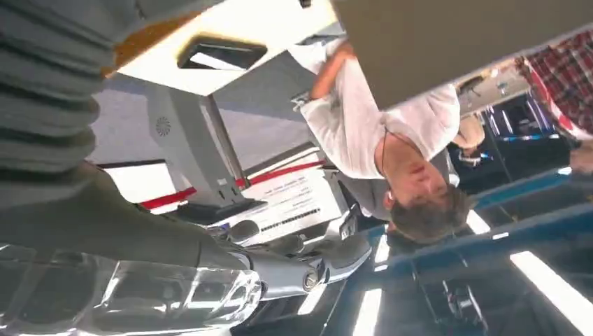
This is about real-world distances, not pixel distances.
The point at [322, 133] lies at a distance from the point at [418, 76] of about 31.3 inches.
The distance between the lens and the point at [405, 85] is 11.2 inches.
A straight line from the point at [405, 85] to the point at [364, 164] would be 28.4 inches long.
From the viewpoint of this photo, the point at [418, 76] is 11.1 inches away.
